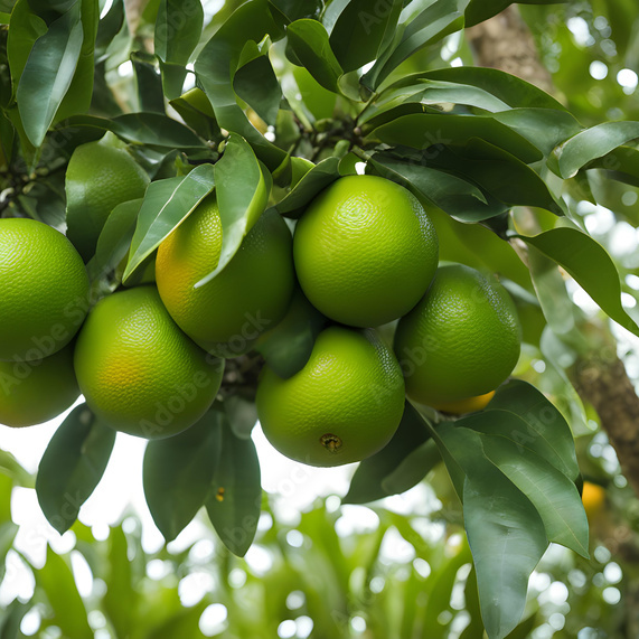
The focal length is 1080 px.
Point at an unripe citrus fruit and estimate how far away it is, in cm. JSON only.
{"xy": [143, 367], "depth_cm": 53.3}
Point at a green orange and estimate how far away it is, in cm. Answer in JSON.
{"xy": [232, 287], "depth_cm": 51.7}
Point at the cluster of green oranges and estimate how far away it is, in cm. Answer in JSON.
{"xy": [201, 326], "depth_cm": 53.1}
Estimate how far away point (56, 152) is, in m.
0.598
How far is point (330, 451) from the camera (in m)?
0.547
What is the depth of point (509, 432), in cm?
57.5
